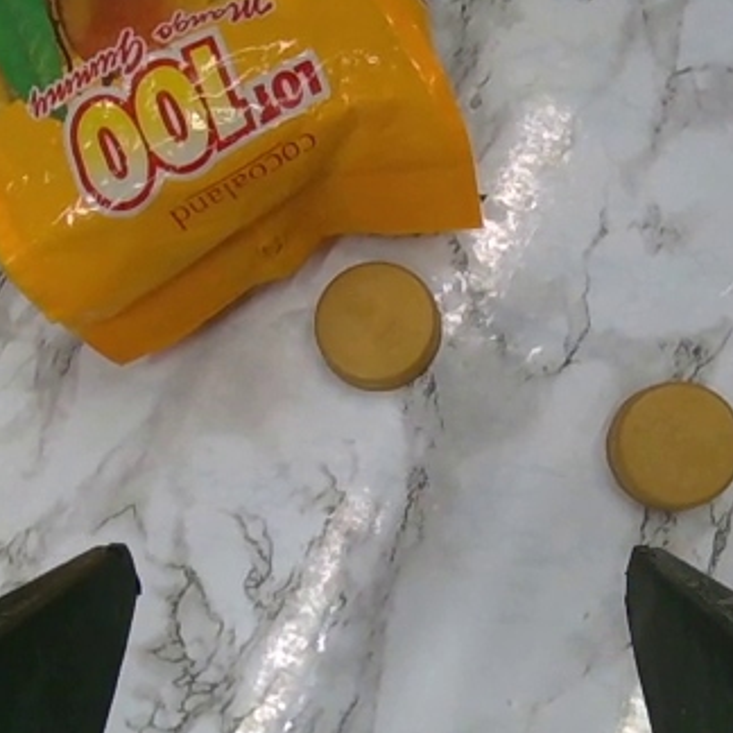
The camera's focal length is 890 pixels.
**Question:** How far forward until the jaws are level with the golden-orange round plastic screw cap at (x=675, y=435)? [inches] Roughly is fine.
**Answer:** The golden-orange round plastic screw cap at (x=675, y=435) is 4 inches ahead.

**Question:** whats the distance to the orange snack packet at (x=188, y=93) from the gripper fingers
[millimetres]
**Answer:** Close to 142 millimetres.

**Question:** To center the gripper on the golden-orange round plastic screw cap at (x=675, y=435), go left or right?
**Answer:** For the golden-orange round plastic screw cap at (x=675, y=435), it's right.

